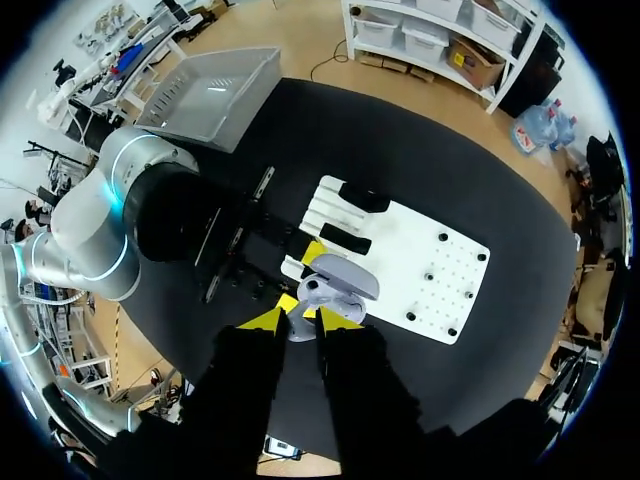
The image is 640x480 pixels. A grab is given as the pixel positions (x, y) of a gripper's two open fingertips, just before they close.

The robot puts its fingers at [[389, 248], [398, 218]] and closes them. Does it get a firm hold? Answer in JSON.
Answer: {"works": false, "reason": "misses"}

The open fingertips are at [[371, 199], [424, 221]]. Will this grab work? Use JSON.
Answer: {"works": false, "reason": "finger_hits_object"}

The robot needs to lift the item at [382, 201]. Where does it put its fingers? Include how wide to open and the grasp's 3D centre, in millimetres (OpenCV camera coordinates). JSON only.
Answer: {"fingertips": [[356, 217], [368, 187]], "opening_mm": 47, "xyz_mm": [75, -42, 282]}

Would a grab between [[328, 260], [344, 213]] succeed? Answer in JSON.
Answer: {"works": true}

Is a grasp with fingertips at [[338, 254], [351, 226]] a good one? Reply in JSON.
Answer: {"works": true}

